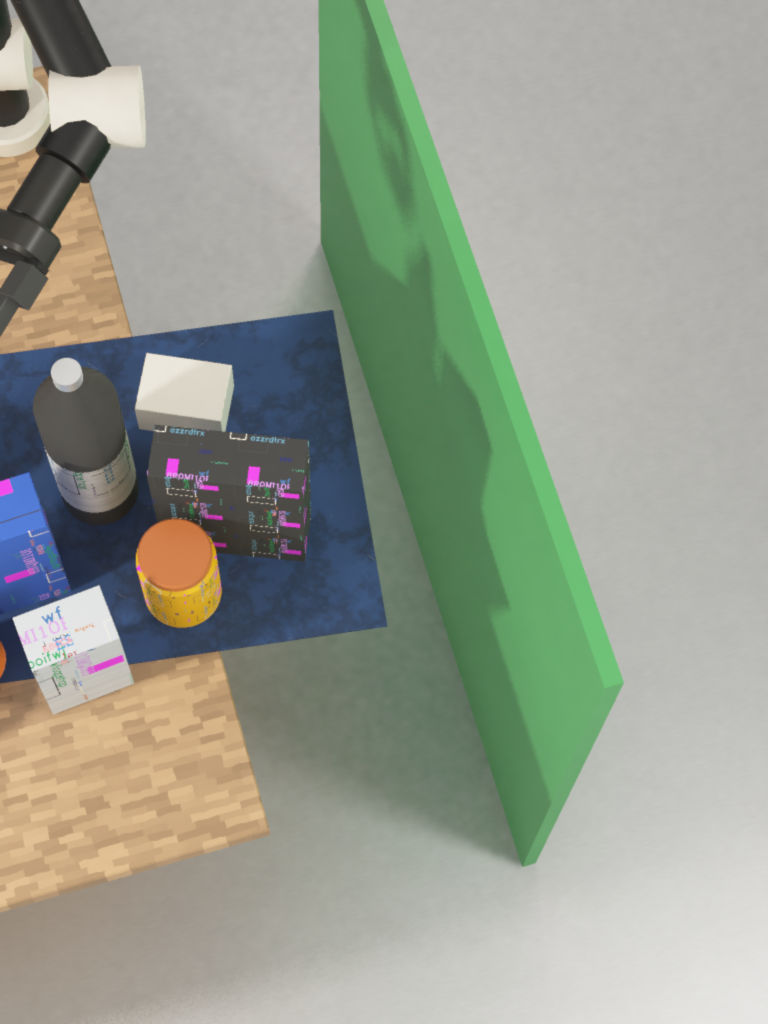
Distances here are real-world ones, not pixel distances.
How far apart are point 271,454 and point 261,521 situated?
0.347ft

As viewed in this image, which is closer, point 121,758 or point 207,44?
point 121,758

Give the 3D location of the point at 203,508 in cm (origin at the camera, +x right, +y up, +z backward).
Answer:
(-19.2, 0.4, -209.0)

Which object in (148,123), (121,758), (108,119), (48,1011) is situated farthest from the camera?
(148,123)

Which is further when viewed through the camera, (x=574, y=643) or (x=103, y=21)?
(x=103, y=21)

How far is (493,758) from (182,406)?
31.08 inches

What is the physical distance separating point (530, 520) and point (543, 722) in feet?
1.088

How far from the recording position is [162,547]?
2079 millimetres

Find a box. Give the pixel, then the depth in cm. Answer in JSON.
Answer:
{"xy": [184, 393], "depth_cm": 222.5}

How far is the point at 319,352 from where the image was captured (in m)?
2.311

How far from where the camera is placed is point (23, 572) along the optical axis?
2096 mm

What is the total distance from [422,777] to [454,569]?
13.16 inches

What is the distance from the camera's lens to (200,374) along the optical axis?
223.4 centimetres

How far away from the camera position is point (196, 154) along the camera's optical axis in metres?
3.143

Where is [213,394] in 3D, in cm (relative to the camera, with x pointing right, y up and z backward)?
(-19.3, 13.3, -222.5)

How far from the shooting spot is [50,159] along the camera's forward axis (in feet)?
6.366

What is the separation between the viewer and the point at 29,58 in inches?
90.66

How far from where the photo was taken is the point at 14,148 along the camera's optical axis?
2.382m
